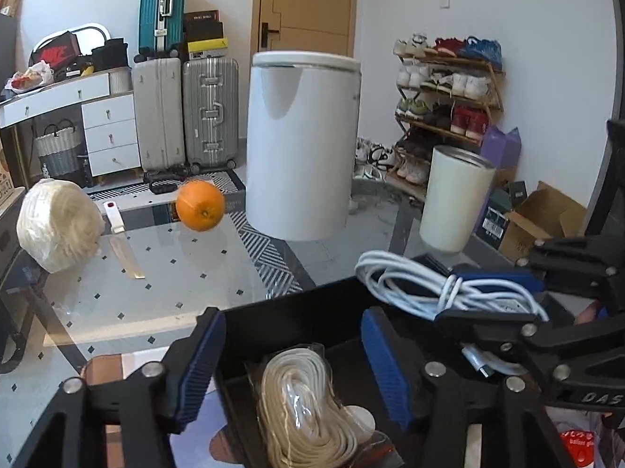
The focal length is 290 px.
the tall white appliance broader than 210mm
A) Yes
B) No
Answer: B)
Which is closer to where the photo was taken from, the white tumbler or the black tray?
A) the black tray
B) the white tumbler
Answer: A)
How far is the knife from me, looking through this camera?
A) 555mm
B) 329mm
C) 936mm
Answer: B)
Estimate depth: the tall white appliance.
A) 306mm
B) 150mm
Answer: A)
